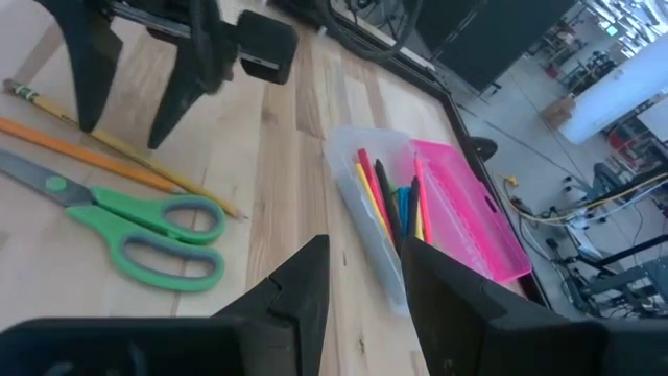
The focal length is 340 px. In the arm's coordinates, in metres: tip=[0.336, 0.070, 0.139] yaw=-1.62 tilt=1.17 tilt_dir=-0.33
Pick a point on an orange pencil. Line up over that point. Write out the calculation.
Orange pencil: at (33, 136)
Spot straight below the gripper: (208, 361)
Error right in the image ≈ -0.149 m
Error up in the image ≈ 0.117 m
Image right, in the arm's axes = (cos(yaw), sin(yaw)) = (cos(-1.62), sin(-1.62)) = (-0.049, -0.999)
Image up, in the arm's axes = (-sin(yaw), cos(yaw)) = (0.999, -0.049)
Move = error right × image right + error up × image up = -0.149 × (-0.049, -0.999) + 0.117 × (0.999, -0.049) = (0.124, 0.143) m
Target = tip + move = (0.336, 0.070) + (0.124, 0.143) = (0.460, 0.213) m
Length of the move = √(0.124² + 0.143²) = 0.189 m
Already lined up (within 0.02 m)? 0.189 ≥ 0.02, so no
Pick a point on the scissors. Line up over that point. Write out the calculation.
Scissors: at (130, 220)
Spot straight below the gripper: (208, 361)
Error right in the image ≈ -0.074 m
Error up in the image ≈ 0.076 m
Image right, in the arm's axes = (cos(yaw), sin(yaw)) = (cos(-1.62), sin(-1.62)) = (-0.049, -0.999)
Image up, in the arm's axes = (-sin(yaw), cos(yaw)) = (0.999, -0.049)
Move = error right × image right + error up × image up = -0.074 × (-0.049, -0.999) + 0.076 × (0.999, -0.049) = (0.080, 0.070) m
Target = tip + move = (0.336, 0.070) + (0.080, 0.070) = (0.416, 0.140) m
Length of the move = √(0.080² + 0.070²) = 0.106 m
Already lined up (within 0.02 m)? 0.106 ≥ 0.02, so no
